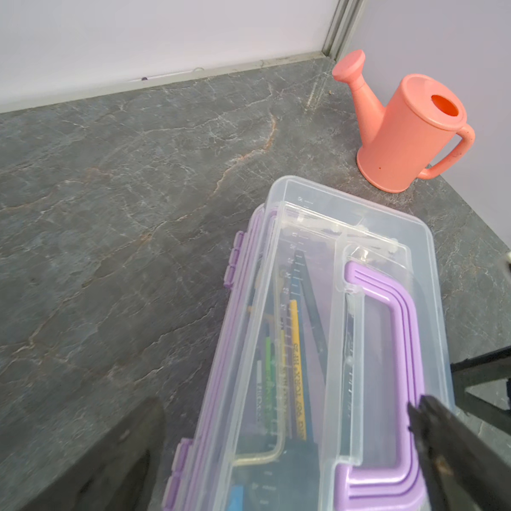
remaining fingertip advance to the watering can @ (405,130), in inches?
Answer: 12.8
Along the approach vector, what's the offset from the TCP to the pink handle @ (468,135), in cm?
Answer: 34.2
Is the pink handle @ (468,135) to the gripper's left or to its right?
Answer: right
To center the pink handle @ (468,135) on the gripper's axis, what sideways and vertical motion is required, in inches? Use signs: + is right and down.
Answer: 9.8, -1.8
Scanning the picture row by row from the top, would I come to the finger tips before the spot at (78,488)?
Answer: yes
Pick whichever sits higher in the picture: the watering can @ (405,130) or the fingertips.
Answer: the watering can @ (405,130)
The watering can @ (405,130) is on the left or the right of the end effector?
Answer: right
